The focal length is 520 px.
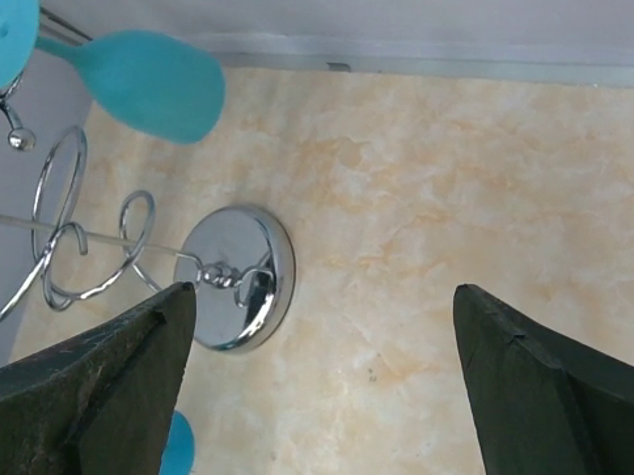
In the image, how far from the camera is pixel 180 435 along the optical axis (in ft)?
1.73

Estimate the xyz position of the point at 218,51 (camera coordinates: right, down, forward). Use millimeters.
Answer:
(-118, -222, 609)

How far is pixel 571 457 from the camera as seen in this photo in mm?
77

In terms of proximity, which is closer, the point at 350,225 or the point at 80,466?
the point at 80,466

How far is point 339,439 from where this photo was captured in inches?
16.94

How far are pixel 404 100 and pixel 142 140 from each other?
0.36 meters

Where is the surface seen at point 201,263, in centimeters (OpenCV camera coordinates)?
(-10.7, 2.4, 48.2)

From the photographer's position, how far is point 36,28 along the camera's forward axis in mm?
287

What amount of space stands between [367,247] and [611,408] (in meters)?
0.38

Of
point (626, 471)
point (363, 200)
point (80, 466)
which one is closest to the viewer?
point (626, 471)

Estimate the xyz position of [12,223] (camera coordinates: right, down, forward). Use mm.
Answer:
(-199, -10, 342)

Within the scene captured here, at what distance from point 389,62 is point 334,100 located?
64 millimetres

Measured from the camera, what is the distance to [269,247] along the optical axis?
0.48 m

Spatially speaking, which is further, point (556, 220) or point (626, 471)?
point (556, 220)

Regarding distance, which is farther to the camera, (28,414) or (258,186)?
(258,186)

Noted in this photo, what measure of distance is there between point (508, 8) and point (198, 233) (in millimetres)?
354

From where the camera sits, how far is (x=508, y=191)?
1.265 feet

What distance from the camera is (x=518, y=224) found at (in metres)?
0.38

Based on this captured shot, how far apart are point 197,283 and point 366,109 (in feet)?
0.74

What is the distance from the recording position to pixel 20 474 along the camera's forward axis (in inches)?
2.64

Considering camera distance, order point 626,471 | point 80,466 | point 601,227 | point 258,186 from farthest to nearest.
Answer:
point 258,186, point 601,227, point 80,466, point 626,471

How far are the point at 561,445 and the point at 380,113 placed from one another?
0.41m

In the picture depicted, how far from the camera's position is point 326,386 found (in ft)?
1.46
